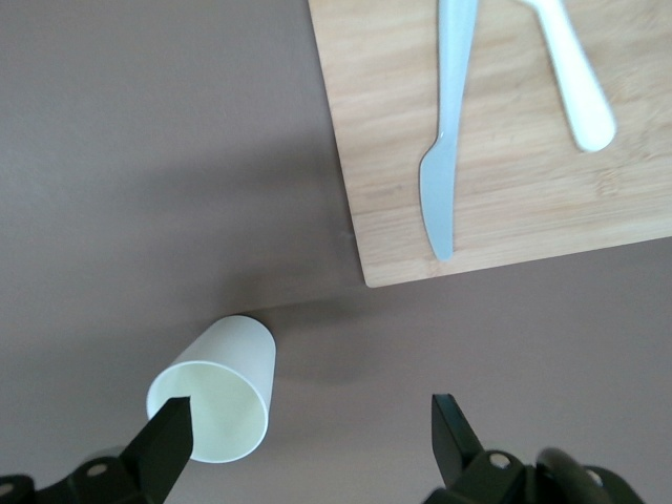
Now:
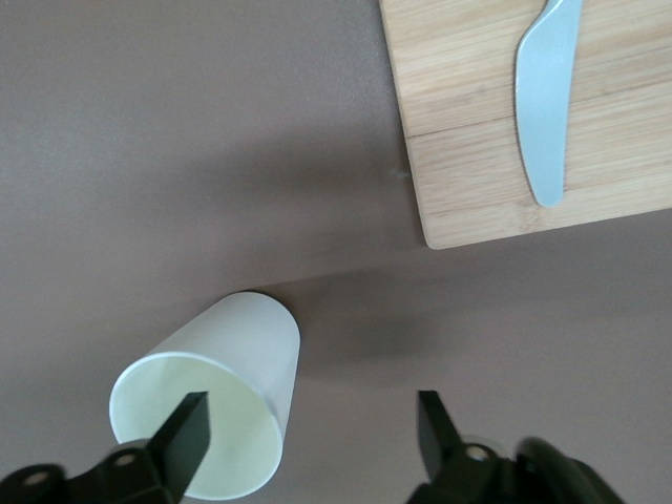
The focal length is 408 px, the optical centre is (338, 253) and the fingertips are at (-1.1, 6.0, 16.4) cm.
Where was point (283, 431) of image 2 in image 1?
[267, 415]
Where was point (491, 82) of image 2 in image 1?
[405, 182]
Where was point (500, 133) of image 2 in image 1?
[412, 214]
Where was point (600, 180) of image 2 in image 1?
[475, 244]
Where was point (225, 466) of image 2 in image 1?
[224, 440]
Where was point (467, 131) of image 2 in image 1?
[391, 212]
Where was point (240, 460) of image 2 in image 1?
[235, 435]
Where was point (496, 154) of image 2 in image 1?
[409, 227]
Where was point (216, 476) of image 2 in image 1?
[218, 446]
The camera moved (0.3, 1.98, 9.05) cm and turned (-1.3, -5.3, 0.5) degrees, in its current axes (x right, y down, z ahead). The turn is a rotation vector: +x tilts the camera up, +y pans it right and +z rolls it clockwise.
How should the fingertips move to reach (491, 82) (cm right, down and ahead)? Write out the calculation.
Match in image 1: (405, 182)
Lens distortion: small
Without the rotation = (405, 182) rotated by (1.3, 5.3, -0.5) degrees = (444, 170)
Shift in y = 170 - 82 = 88 px
Pixels from centre = 170 - 253 = -83 px
Depth = (focal length × move down - pixels from centre × move ahead) / shift = (408 × 1.98 - (-83) × 9.05) / 88 = (807.84 - (-751.15)) / 88 = 1558.99 / 88 = 17.7 cm
Right of the camera = (x - centre x) × depth / focal length = (491 - 338) × 17.7 / 408 = 6.6 cm
Down from the camera = (y - centre y) × depth / focal length = (82 - 253) × 17.7 / 408 = -7.4 cm
From the fingertips = (right, down, depth) - fingertips = (6.6, -7.4, 17.7) - (-1.1, 6.0, 16.4) = (7.7, -13.4, 1.3) cm
Between the fingers? no
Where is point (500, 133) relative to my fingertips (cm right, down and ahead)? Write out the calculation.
Match in image 1: (412, 214)
Lens distortion: small
Without the rotation = (412, 214) rotated by (1.3, 5.3, -0.5) degrees = (452, 203)
Shift in y = 203 - 133 = 70 px
Pixels from centre = 203 - 253 = -50 px
Depth = (focal length × move down - pixels from centre × move ahead) / shift = (408 × 1.98 - (-50) × 9.05) / 70 = (807.84 - (-452.5)) / 70 = 1260.34 / 70 = 18.0 cm
Right of the camera = (x - centre x) × depth / focal length = (500 - 338) × 18.0 / 408 = 7.1 cm
Down from the camera = (y - centre y) × depth / focal length = (133 - 253) × 18.0 / 408 = -5.3 cm
From the fingertips = (right, down, depth) - fingertips = (7.1, -5.3, 18.0) - (-1.1, 6.0, 16.4) = (8.2, -11.3, 1.6) cm
Between the fingers? no
